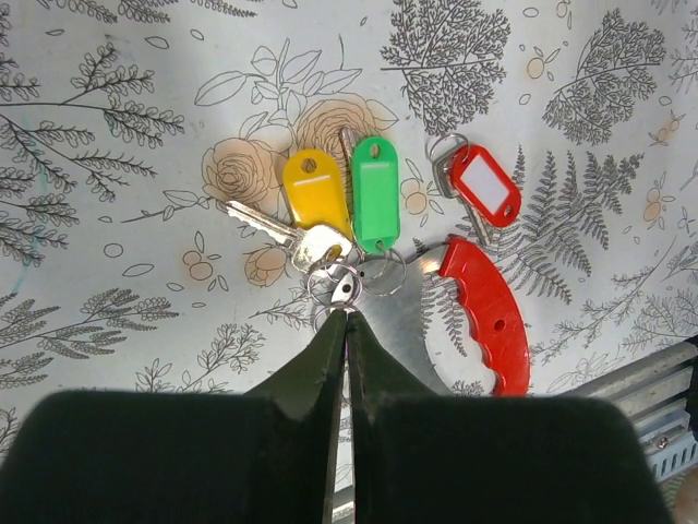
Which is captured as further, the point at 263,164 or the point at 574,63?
the point at 574,63

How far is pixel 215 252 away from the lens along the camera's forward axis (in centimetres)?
17.0

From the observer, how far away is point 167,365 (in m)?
0.18

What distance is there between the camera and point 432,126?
183mm

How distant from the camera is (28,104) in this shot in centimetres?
13.5

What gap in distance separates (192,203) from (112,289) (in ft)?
0.15

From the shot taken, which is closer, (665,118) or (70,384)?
(70,384)

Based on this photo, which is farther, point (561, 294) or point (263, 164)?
point (561, 294)

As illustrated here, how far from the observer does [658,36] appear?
0.21 metres

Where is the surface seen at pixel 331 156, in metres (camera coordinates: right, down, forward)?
(-0.008, -0.042, 0.159)

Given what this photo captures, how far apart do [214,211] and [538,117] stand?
0.505 feet

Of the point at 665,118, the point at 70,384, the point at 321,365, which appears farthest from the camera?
the point at 665,118

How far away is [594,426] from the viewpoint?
0.110ft

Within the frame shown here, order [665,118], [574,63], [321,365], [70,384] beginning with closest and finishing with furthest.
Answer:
[321,365] → [70,384] → [574,63] → [665,118]

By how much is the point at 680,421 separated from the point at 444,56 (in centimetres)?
34.1

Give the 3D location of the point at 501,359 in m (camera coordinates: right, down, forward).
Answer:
(0.084, 0.052, 0.237)

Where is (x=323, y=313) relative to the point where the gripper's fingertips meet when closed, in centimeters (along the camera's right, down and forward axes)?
(-0.9, 0.3, 4.6)

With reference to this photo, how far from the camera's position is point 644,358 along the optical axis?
0.29m

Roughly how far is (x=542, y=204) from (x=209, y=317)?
0.17m

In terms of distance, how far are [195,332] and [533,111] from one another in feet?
0.60

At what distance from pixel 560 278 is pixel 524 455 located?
9.10 inches

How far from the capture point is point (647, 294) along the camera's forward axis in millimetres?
269

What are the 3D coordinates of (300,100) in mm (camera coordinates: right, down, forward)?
(-20, -64, 162)

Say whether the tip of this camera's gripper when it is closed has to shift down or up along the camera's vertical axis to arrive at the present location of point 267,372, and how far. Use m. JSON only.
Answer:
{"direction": "down", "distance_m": 0.030}

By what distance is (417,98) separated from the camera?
0.579 feet

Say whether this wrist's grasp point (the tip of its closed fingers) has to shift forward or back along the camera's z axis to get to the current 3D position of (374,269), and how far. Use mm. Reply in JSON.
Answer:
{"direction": "forward", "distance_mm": 46}

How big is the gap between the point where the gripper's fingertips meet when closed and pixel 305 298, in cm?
4.4
